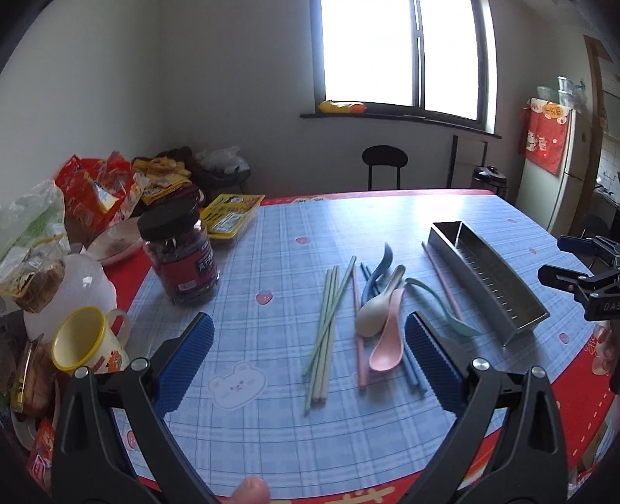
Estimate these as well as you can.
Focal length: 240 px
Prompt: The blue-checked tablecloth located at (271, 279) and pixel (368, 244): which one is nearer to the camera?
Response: the blue-checked tablecloth located at (271, 279)

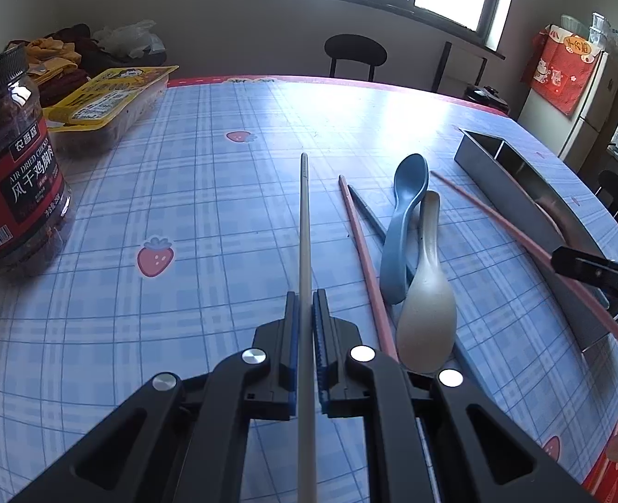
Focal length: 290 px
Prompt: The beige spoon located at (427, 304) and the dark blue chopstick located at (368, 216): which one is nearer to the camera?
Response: the beige spoon

